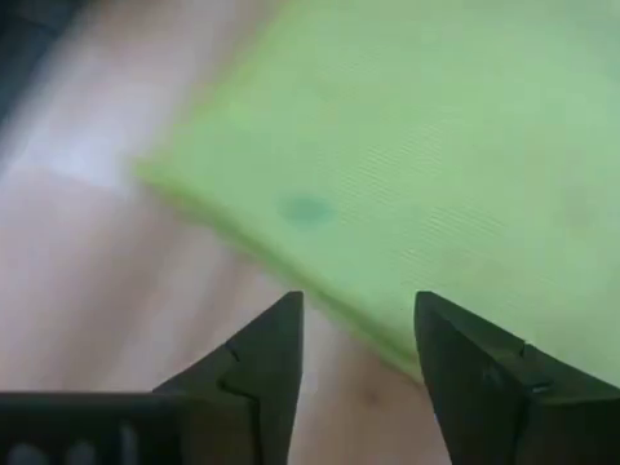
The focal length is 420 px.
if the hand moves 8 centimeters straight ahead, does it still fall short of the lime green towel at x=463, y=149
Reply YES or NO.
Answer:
NO
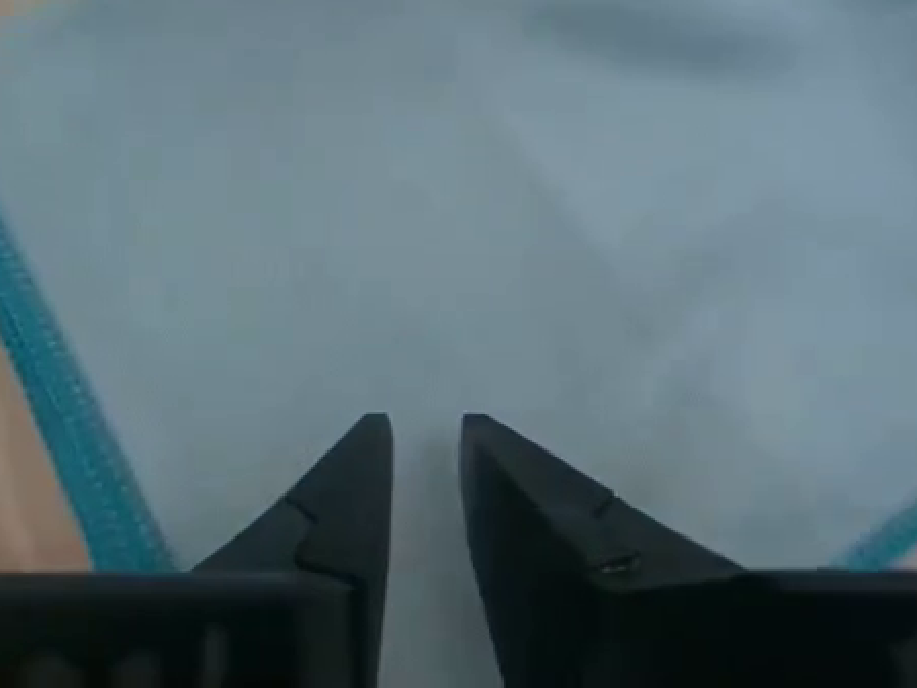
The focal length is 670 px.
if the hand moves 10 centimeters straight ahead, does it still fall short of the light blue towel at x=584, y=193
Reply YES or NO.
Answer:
NO
